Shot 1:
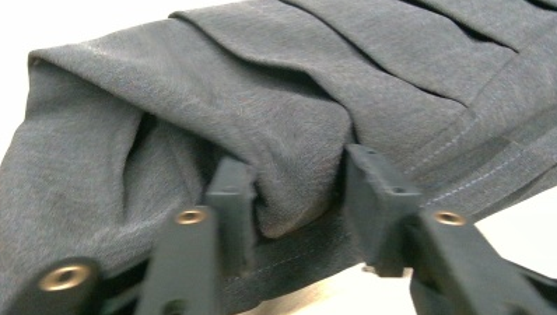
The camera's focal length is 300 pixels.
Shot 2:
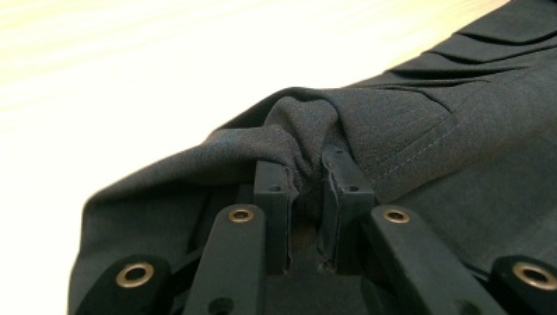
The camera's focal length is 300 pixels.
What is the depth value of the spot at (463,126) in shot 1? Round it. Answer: About 11 centimeters.
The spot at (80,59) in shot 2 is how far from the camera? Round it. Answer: About 27 centimeters.
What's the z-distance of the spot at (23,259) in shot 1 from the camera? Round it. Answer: About 9 centimeters.
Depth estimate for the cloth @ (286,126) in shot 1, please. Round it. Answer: About 10 centimeters.
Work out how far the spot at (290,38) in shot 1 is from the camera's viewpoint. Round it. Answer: About 13 centimeters.
